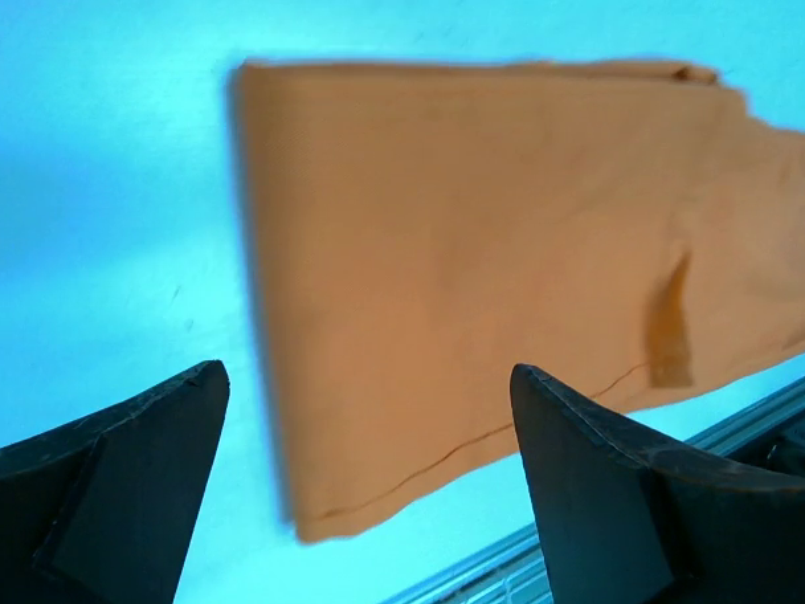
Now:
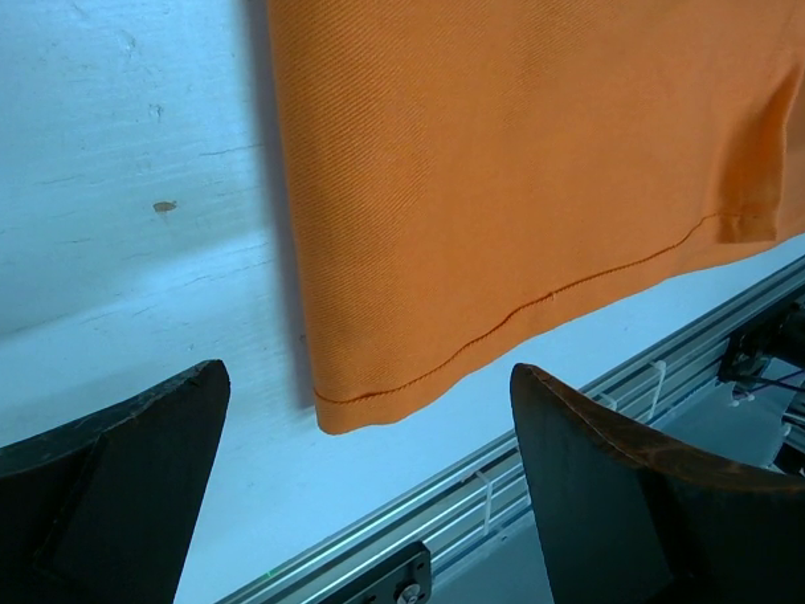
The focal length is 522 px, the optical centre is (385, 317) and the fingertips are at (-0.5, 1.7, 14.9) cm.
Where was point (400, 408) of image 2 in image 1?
[358, 525]
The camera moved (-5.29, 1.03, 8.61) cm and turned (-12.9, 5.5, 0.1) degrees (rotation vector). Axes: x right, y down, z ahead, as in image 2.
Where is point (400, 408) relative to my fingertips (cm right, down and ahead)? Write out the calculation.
Match in image 1: (358, 525)
Lens distortion: small
Without the rotation = (358, 525) rotated by (12.9, -5.5, -0.1) degrees = (311, 399)
Parallax in x = 311 - 400 = -89 px
Pixels from centre = 311 - 385 = -74 px
Depth = (focal length × move right - pixels from centre × move ahead) / parallax = (522 × (-5.29) - (-74) × 8.61) / (-89) = (-2761.38 - (-637.14)) / (-89) = -2124.24 / (-89) = 23.9 cm
Right of the camera = (x - centre x) × depth / focal length = (400 - 385) × 23.9 / 522 = 0.7 cm
Down from the camera = (y - centre y) × depth / focal length = (408 - 317) × 23.9 / 522 = 4.2 cm
From the fingertips = (right, down, depth) - fingertips = (0.7, 4.2, 23.9) - (-0.5, 1.7, 14.9) = (1.2, 2.5, 9.0) cm
Would the fingertips close on that exact spot? no
